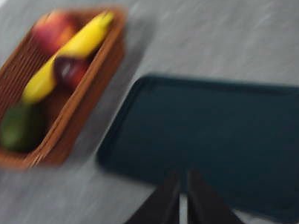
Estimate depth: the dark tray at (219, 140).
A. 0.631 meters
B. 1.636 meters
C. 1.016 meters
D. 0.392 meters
D.
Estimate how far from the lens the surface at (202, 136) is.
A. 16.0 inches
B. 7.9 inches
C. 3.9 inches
A.
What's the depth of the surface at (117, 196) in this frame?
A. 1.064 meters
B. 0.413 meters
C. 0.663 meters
B.
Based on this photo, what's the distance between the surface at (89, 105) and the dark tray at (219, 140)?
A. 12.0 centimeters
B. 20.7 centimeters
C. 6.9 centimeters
B.
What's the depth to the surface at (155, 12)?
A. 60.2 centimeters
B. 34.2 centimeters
A.
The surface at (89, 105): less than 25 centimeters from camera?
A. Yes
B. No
B.
